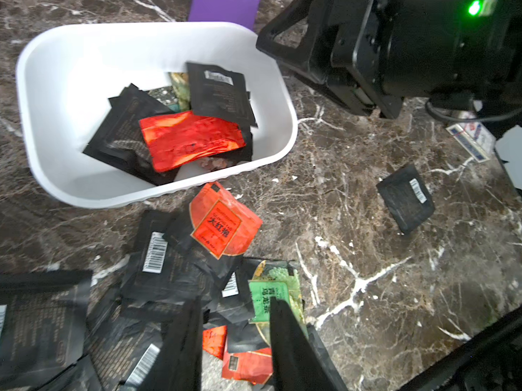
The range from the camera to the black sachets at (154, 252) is 22.8 cm.
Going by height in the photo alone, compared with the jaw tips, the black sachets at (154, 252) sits higher.
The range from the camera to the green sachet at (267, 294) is 25.4 cm.
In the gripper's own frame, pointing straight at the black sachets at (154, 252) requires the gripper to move down.
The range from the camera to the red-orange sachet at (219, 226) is 26.1 cm.
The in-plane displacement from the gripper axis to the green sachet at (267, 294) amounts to 2.7 cm to the right and 13.2 cm down.
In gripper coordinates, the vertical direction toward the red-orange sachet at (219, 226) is down.
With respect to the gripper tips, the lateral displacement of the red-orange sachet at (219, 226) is 2.5 cm to the left.
